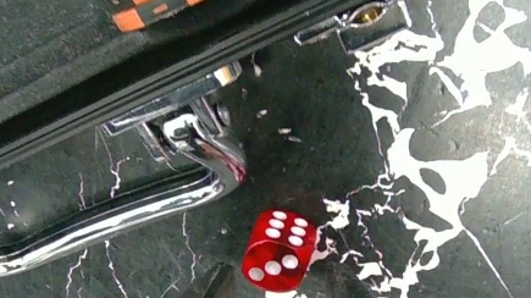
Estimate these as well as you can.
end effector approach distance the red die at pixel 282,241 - 8 mm
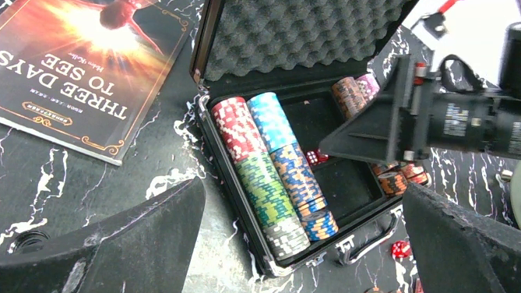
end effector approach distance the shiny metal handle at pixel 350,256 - 82 mm
